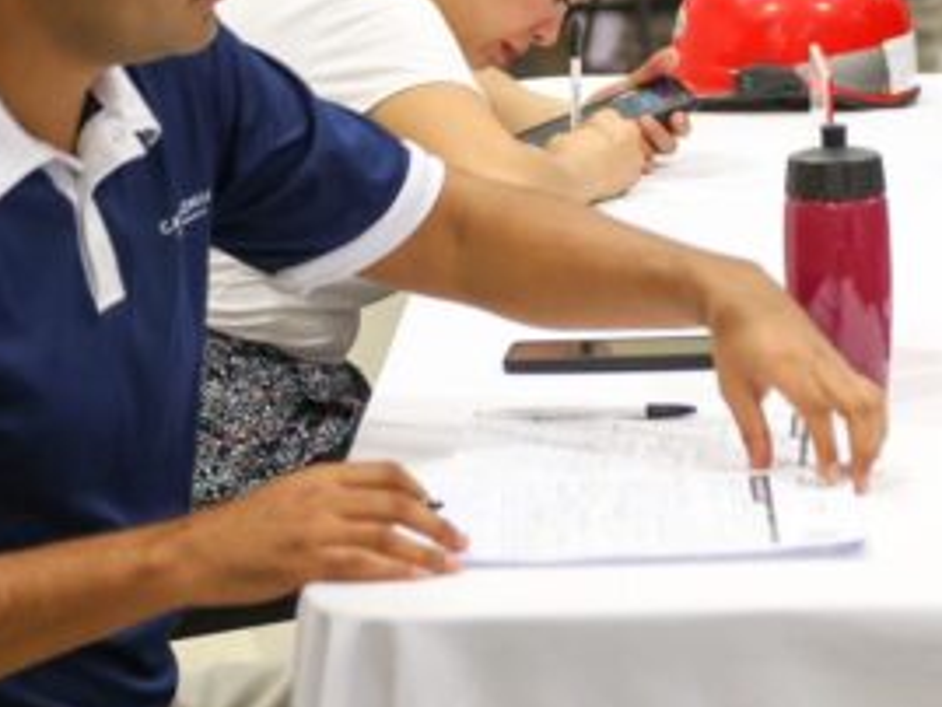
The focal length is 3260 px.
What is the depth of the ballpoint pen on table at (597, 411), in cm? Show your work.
Edge pixels: (498, 411), (697, 411)
Real size across the line of sight ≈ 13.6 cm
Apparent size = 697 − 498 = 199 px
Depth = focal length × real size / apparent size = 3260 × 13.6 / 199 = 222.8 cm
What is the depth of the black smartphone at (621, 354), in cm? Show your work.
Edge pixels: (503, 359), (712, 352)
Real size across the line of sight ≈ 15.4 cm
Apparent size = √((712 − 503)² + (359 − 352)²) = 209 px
Depth = focal length × real size / apparent size = 3260 × 15.4 / 209 = 240.2 cm
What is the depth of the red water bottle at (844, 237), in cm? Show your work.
Edge pixels: (837, 123), (837, 352)
Real size across the line of sight ≈ 15.9 cm
Apparent size = 352 − 123 = 229 px
Depth = focal length × real size / apparent size = 3260 × 15.9 / 229 = 226.3 cm
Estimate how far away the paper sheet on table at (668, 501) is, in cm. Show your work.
Edge pixels: (429, 492), (855, 492)
Real size across the line of sight ≈ 26.0 cm
Apparent size = 855 − 429 = 426 px
Depth = focal length × real size / apparent size = 3260 × 26.0 / 426 = 199.0 cm
